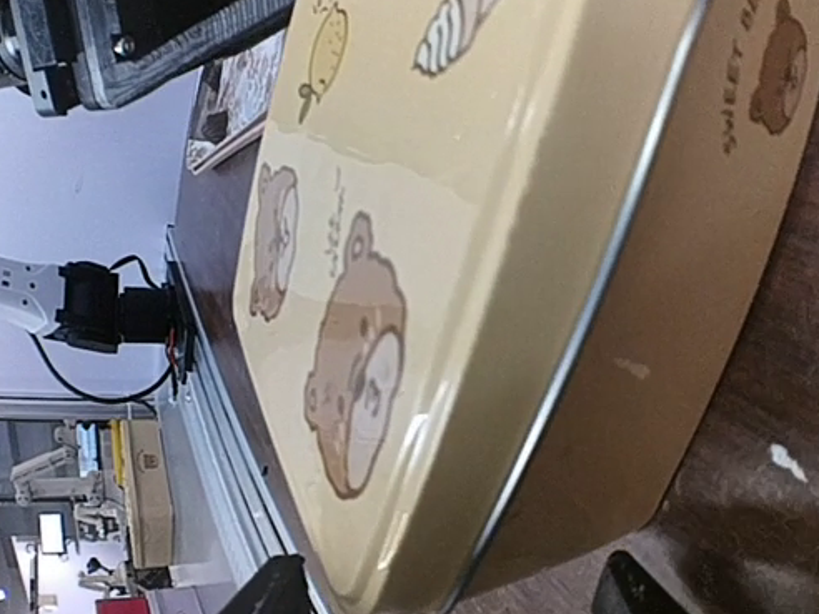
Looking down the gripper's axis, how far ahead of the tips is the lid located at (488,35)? 0.007 m.
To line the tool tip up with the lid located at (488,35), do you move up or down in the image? Up.
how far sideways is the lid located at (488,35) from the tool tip Right by 0.004 m.
